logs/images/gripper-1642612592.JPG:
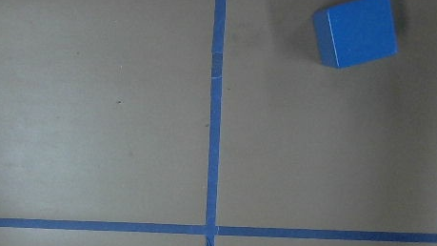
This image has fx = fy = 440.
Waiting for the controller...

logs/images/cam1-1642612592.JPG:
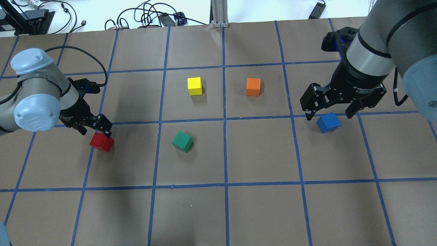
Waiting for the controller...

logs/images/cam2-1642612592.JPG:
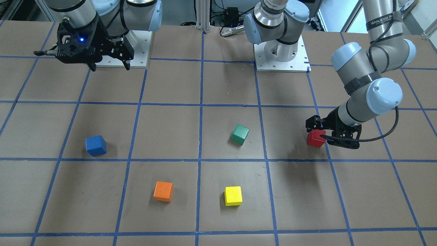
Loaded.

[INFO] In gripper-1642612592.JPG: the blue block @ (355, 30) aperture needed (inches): 2.5
